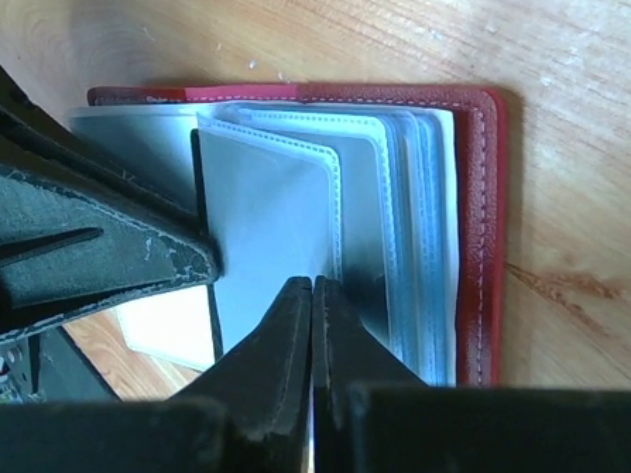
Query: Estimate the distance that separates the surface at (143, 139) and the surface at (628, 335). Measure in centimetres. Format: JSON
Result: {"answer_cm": 14.5}
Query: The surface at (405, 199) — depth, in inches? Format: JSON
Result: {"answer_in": 5.1}
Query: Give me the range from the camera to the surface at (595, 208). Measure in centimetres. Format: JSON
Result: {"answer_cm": 11.3}
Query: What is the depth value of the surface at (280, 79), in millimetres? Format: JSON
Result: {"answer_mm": 162}
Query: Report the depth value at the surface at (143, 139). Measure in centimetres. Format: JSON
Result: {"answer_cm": 19.0}
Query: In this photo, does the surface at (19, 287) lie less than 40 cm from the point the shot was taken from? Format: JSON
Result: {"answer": true}
